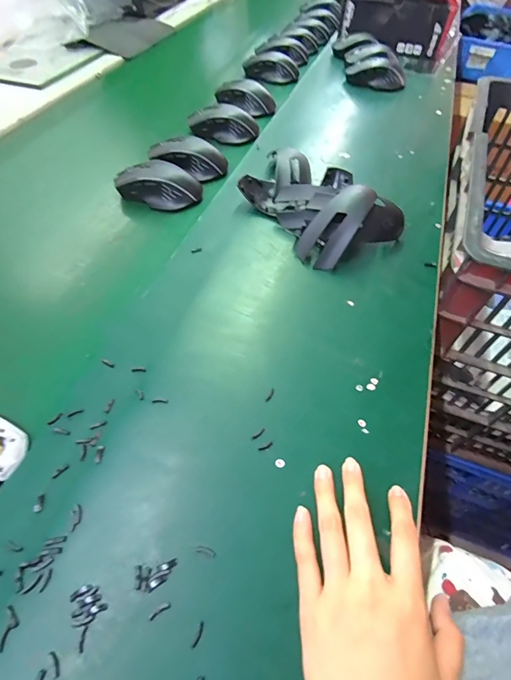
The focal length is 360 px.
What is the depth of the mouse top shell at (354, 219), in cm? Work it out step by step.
Opposite edges: (373, 189), (315, 269)
Physical size: about 11.5 cm
Apparent size = sqrt((373 - 315)^2 + (269 - 189)^2) = 99 px
Distance = focal length * physical size / apparent size = 360 * 11.5 / 99 = 41.8 cm
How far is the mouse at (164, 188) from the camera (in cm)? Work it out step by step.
Opposite edges: (119, 173), (201, 201)
Physical size: about 11.8 cm
Apparent size = sqrt((201 - 119)^2 + (201 - 173)^2) = 87 px
Distance = focal length * physical size / apparent size = 360 * 11.8 / 87 = 48.8 cm
